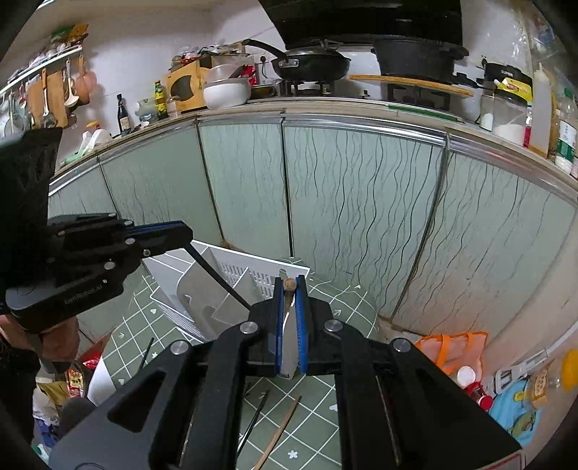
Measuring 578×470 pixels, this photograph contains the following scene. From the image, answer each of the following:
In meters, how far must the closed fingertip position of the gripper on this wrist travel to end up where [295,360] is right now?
0.21

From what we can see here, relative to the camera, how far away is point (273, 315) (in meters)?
0.09

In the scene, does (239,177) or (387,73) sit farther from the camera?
(239,177)

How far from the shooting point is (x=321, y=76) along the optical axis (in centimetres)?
68.6

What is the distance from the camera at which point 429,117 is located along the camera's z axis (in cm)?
36.4

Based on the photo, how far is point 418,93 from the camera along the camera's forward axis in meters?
0.56

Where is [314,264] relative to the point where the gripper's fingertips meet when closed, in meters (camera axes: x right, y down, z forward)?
(0.106, 0.092, 0.714)

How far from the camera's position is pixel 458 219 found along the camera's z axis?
0.41 metres

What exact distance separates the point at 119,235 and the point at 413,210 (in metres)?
0.58

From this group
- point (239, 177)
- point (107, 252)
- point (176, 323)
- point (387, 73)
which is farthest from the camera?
point (239, 177)

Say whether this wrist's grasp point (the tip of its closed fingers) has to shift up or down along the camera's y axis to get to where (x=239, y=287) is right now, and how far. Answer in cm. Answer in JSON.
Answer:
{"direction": "down", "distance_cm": 3.4}

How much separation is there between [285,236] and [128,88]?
1.27 meters

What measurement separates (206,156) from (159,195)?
0.27 metres

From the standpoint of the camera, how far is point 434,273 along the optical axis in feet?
1.71

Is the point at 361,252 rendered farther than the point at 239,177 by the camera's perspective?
No

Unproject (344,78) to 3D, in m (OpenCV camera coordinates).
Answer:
(0.288, -0.760, 0.888)

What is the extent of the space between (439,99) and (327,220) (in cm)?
60.0

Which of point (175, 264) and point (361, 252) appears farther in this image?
point (361, 252)

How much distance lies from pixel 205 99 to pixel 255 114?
0.28 m

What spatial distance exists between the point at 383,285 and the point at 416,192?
1.131 feet

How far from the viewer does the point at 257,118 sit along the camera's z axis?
0.64 m

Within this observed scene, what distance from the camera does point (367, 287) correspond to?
731mm

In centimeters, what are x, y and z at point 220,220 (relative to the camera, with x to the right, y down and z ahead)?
(-34.3, -5.5, 111.1)

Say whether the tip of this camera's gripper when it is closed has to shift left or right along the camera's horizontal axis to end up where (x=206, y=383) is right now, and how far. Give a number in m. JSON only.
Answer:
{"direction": "left", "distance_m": 0.025}

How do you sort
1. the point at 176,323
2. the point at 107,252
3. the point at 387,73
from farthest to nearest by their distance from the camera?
the point at 387,73, the point at 176,323, the point at 107,252

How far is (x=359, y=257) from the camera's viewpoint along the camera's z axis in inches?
27.12

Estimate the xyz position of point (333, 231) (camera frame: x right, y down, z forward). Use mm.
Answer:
(152, 0, 702)
